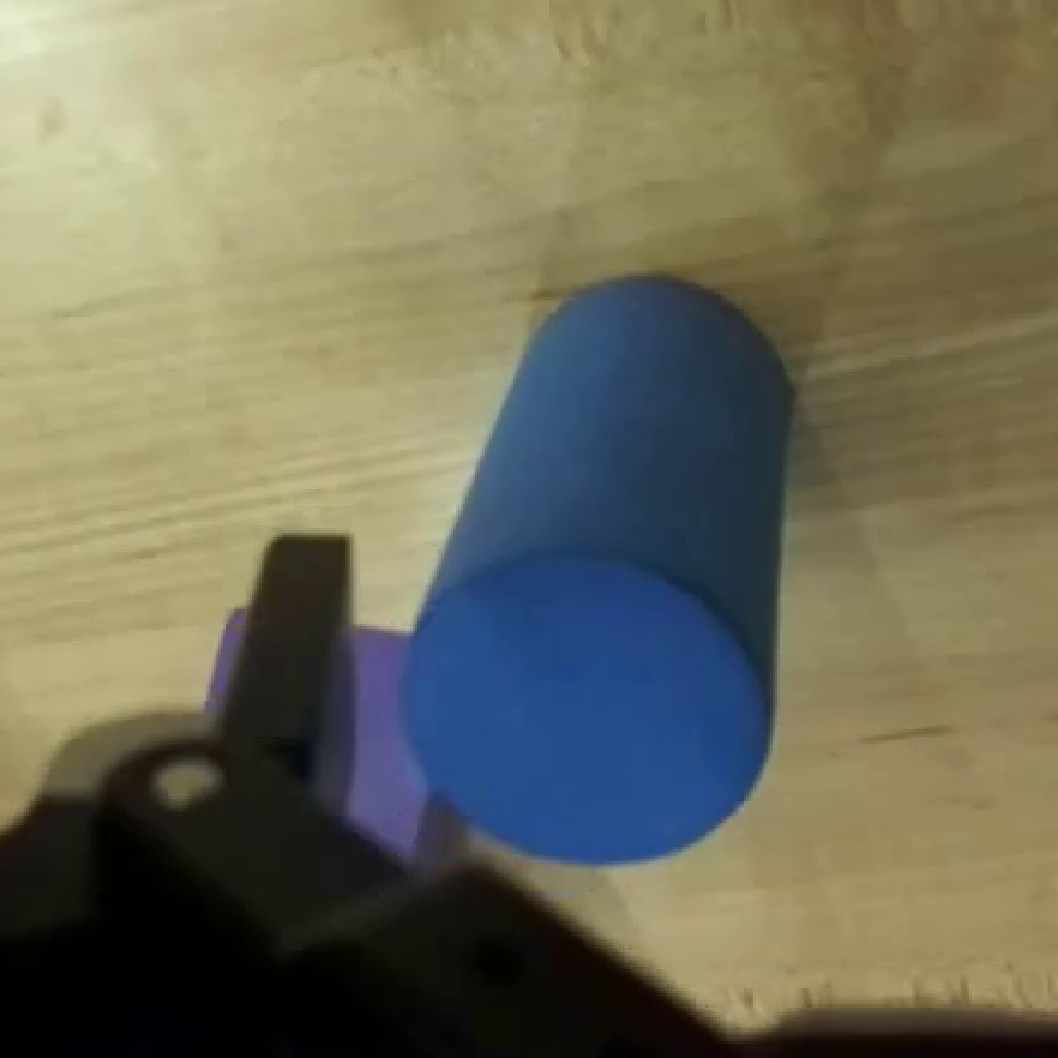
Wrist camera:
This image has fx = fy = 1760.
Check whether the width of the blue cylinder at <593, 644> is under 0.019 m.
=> no
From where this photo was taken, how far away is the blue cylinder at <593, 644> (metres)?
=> about 0.168 m
